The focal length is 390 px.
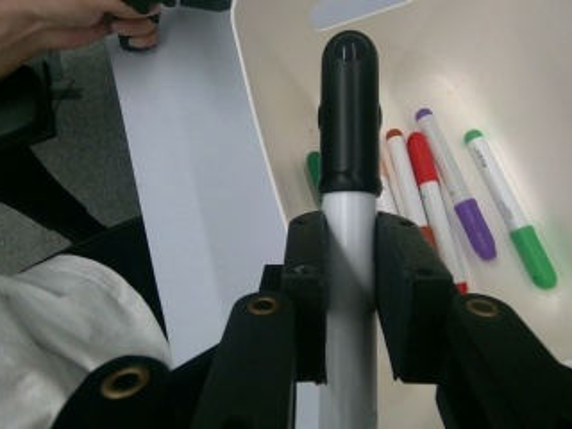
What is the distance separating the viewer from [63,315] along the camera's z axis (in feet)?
1.35

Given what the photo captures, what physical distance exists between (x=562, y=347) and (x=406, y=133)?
20.0 centimetres

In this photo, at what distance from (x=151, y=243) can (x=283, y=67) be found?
189mm

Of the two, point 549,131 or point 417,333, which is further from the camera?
point 549,131

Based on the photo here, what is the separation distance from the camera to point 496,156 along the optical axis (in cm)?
30.3

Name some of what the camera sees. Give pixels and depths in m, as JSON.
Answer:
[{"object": "black-capped marker", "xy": [349, 161], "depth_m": 0.104}, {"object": "purple-capped marker", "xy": [458, 188], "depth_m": 0.291}, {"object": "green-capped marker", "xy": [508, 210], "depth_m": 0.283}]

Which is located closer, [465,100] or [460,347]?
[460,347]

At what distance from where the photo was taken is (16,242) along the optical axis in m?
1.19

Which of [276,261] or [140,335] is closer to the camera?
[276,261]

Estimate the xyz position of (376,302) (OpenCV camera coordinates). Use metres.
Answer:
(0.023, 0.022, 0.097)

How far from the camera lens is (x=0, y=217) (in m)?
1.23

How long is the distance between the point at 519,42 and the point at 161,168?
0.31m

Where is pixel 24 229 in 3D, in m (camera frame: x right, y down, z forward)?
(-0.777, 0.045, 1.202)

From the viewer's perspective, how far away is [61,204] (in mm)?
562

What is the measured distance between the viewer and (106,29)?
1.237ft

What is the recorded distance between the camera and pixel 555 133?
25.1cm

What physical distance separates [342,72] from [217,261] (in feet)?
0.82

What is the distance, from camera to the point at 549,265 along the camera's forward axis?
0.27m
